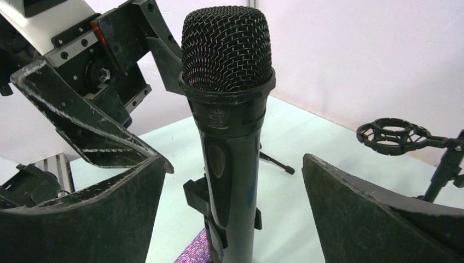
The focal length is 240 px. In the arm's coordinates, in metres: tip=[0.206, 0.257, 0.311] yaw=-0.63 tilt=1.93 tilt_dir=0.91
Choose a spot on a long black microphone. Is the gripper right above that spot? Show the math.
Long black microphone: at (227, 75)
Where the gripper would land: (239, 220)
Error right in the picture ≈ 0.002 m
Error up in the picture ≈ -0.018 m, after correcting for the viewing angle (in raw pixels, the point is above the landing spot)
Picture right, in the arm's axes = (cos(yaw), sin(yaw)) = (cos(-0.63), sin(-0.63)) = (0.808, -0.589)
Picture up, in the arm's axes = (-sin(yaw), cos(yaw)) = (0.589, 0.808)
Move = error right * picture right + error up * picture up = 0.002 * (0.808, -0.589) + (-0.018) * (0.589, 0.808) = (-0.009, -0.016) m
Goal = tip + move = (0.206, 0.257) + (-0.009, -0.016) = (0.197, 0.241) m
Distance to move = sqrt((-0.009)^2 + (-0.016)^2) = 0.018 m
Lined up (within 0.02 m)? 0.018 < 0.02, so yes
